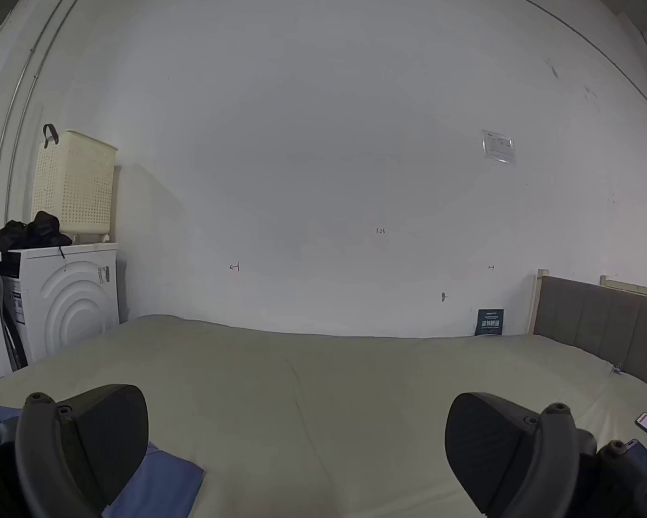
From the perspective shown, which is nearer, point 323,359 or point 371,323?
point 323,359

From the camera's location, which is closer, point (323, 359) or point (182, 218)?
point (323, 359)

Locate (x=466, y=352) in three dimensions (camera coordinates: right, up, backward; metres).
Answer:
(0.580, -0.365, -0.935)

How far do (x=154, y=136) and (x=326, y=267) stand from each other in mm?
1118

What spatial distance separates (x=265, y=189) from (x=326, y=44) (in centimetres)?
87.2

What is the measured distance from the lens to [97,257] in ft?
2.890

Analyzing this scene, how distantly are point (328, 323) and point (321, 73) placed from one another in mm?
1215

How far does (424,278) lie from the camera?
1.187m

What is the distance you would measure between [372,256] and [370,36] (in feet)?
3.963

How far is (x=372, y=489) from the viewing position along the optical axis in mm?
326

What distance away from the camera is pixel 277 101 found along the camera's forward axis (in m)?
1.127

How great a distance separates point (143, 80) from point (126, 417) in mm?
1799

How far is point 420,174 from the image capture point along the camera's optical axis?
3.825ft

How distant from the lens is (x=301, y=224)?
3.798 feet

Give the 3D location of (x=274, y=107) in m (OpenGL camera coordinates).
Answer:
(-0.222, 0.725, -1.128)

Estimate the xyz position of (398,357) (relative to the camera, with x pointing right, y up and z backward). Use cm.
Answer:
(27.3, -35.1, -89.5)

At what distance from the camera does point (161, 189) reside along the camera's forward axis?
3.702ft

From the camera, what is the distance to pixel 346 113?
3.743ft

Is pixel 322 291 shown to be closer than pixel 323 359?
No

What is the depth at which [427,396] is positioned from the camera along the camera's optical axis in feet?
2.055

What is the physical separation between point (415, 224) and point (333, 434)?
0.955 meters
